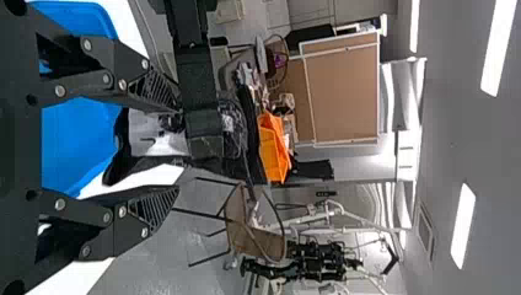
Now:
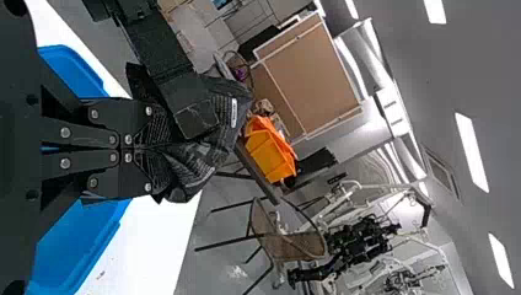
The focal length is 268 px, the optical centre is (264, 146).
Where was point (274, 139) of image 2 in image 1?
[276, 142]
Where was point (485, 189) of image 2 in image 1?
[459, 265]
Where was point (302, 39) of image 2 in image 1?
[351, 52]
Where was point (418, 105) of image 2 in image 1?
[433, 160]
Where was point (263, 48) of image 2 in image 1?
[310, 45]
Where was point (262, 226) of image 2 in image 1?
[234, 213]
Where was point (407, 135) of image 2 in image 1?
[410, 183]
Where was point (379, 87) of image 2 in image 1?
[404, 128]
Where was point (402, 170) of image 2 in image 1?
[391, 212]
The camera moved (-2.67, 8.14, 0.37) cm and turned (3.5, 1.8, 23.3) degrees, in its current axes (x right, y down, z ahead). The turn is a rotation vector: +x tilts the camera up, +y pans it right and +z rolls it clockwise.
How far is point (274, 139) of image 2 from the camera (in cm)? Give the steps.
In image 1: (276, 142)
Lens distortion: small
Corrected for the turn = (276, 142) rotated by (-3.5, -1.8, -23.3) degrees = (269, 155)
Shift in y = 155 - 139 = 16 px
Pixels from centre = 155 - 146 = 9 px
Depth = (focal length · move down - pixels from centre · move ahead) / shift = (268 · 8.14 - 9 · 0.37) / 16 = (2181.52 - 3.33) / 16 = 2178.19 / 16 = 136.1 cm
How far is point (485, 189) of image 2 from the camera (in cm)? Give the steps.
In image 1: (459, 265)
Lens distortion: small
Corrected for the turn = (459, 265) rotated by (-3.5, -1.8, -23.3) degrees = (484, 196)
Shift in y = 196 - 189 = 7 px, too small to triangulate
Estimated depth ≈ 355.1 cm
